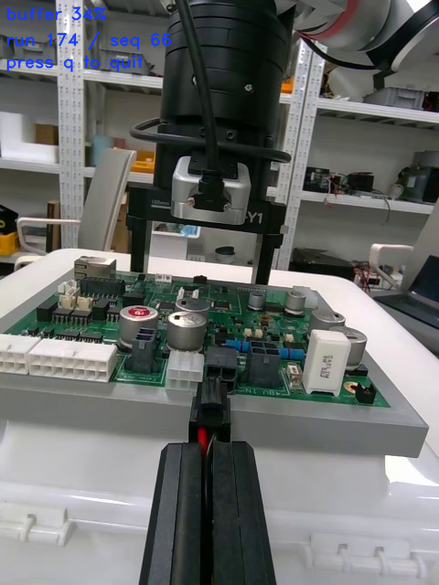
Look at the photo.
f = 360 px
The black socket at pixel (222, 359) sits 147 millimetres from the camera.
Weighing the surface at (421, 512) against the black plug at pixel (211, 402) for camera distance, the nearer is the black plug at pixel (211, 402).
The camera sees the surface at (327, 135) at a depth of 2936 millimetres.
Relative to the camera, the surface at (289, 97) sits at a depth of 2379 millimetres.
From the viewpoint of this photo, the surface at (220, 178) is 159 millimetres away.
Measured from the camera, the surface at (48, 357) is 141 millimetres away.
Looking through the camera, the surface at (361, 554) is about 147 millimetres away.
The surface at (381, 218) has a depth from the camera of 3025 millimetres.
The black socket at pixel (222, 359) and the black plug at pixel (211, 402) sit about 29 millimetres from each other.
